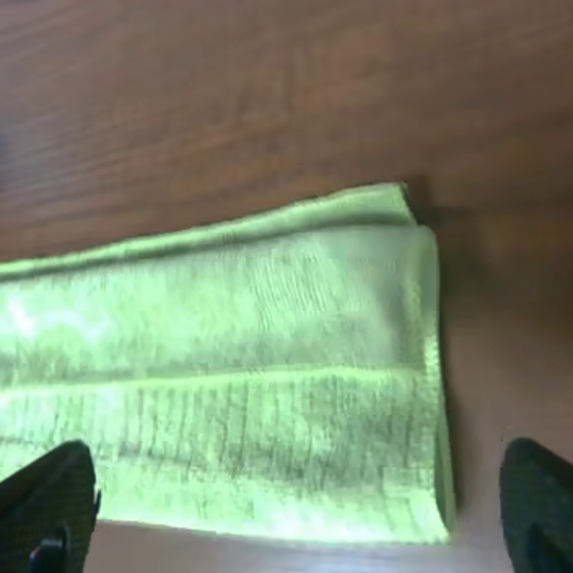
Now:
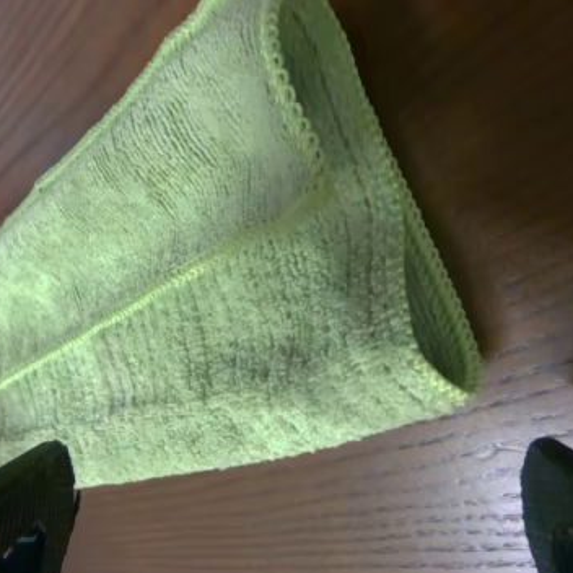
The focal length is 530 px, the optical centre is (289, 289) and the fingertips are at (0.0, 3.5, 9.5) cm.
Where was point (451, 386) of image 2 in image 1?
[442, 525]
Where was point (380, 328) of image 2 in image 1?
[410, 471]
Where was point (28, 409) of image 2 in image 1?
[16, 421]
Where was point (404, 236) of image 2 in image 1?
[436, 415]
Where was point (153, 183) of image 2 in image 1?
[263, 298]
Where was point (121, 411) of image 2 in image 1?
[133, 456]
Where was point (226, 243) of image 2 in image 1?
[316, 367]
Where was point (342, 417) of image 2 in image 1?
[355, 523]
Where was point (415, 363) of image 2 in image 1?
[429, 503]
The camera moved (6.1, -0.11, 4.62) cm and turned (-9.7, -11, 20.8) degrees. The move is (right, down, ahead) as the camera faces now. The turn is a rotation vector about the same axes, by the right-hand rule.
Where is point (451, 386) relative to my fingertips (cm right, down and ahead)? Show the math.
Same point in image 1: (442, 525)
Lens distortion: small
With the camera's turn undone = (442, 525) rotated by (9.7, 11, -20.8) degrees = (610, 352)
Shift in x = 610 − 451 = 159 px
Pixels from centre = 610 − 289 = 321 px
Depth = (focal length × move right − pixels from centre × move ahead) ÷ shift = (530 × 6.1 − 321 × 4.62) ÷ 159 = (3233 − 1483.02) ÷ 159 = 1749.98 ÷ 159 = 11.0 cm
Right of the camera = (x − centre x) × depth ÷ focal length = (451 − 289) × 11.0 ÷ 530 = 3.4 cm
Down from the camera = (y − centre y) × depth ÷ focal length = (386 − 289) × 11.0 ÷ 530 = 2.0 cm
From the fingertips = (right, down, depth) − fingertips = (3.4, 2.0, 11.0) − (0.0, 3.5, 9.5) = (3.4, -1.5, 1.5) cm
Between the fingers? no
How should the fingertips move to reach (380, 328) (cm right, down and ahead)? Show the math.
Same point in image 1: (410, 471)
Lens distortion: small
With the camera's turn undone = (410, 471) rotated by (9.7, 11, -20.8) degrees = (559, 312)
Shift in x = 559 − 380 = 179 px
Pixels from centre = 559 − 289 = 270 px
Depth = (focal length × move right − pixels from centre × move ahead) ÷ shift = (530 × 6.1 − 270 × 4.62) ÷ 179 = (3233 − 1247.4) ÷ 179 = 1985.6 ÷ 179 = 11.1 cm
Right of the camera = (x − centre x) × depth ÷ focal length = (380 − 289) × 11.1 ÷ 530 = 1.9 cm
Down from the camera = (y − centre y) × depth ÷ focal length = (328 − 289) × 11.1 ÷ 530 = 0.8 cm
From the fingertips = (right, down, depth) − fingertips = (1.9, 0.8, 11.1) − (0.0, 3.5, 9.5) = (1.9, -2.7, 1.6) cm
Between the fingers? no
